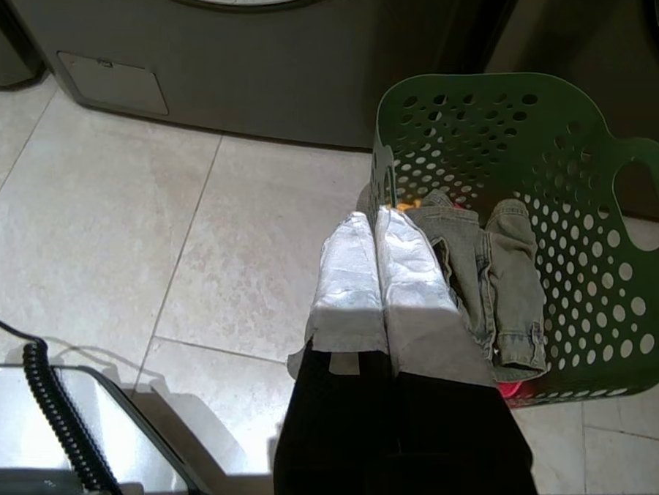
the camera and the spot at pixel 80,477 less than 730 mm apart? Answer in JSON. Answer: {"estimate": true}
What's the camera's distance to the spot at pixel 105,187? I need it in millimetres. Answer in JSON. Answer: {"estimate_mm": 841}
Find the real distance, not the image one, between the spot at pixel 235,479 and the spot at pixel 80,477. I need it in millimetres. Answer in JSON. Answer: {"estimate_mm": 288}
